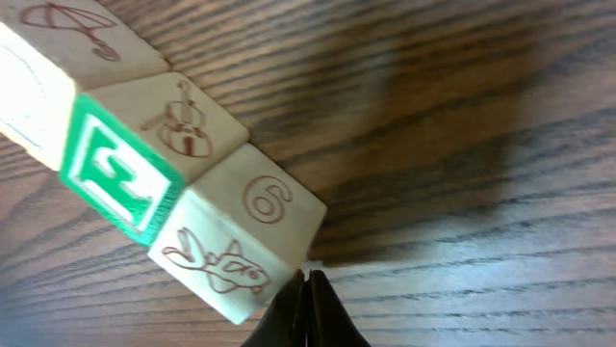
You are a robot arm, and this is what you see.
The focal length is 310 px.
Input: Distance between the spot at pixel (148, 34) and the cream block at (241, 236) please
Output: Approx. 6.6 centimeters.
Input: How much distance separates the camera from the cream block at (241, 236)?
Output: Approx. 6.6 centimeters.
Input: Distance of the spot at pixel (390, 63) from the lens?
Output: Approx. 7.3 centimeters.
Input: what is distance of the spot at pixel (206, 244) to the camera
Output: Approx. 6.8 centimeters.
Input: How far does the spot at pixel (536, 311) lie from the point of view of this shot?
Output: Approx. 8.8 centimeters.
